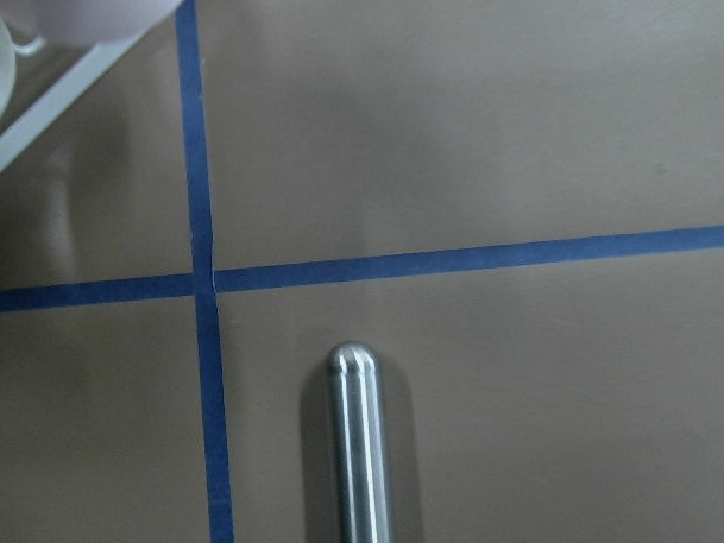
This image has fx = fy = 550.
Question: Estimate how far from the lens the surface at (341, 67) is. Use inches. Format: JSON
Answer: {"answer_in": 9.7}

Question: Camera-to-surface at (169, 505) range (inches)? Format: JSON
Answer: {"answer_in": 9.1}

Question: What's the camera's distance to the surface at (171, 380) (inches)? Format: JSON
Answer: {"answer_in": 9.2}

